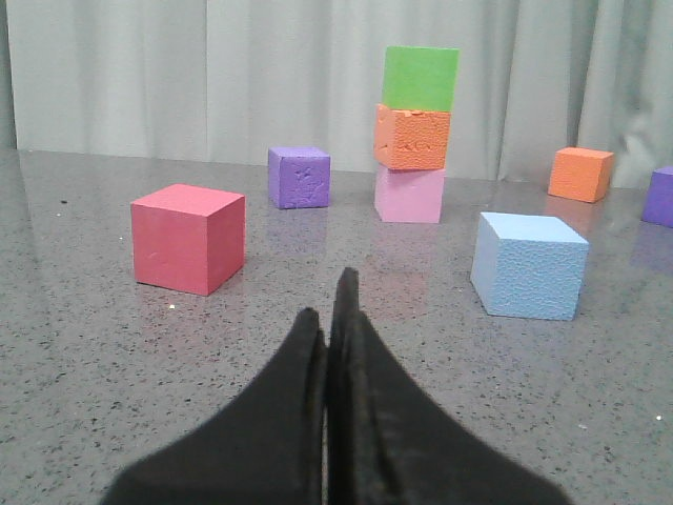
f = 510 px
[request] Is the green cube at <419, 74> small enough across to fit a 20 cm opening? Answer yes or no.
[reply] yes
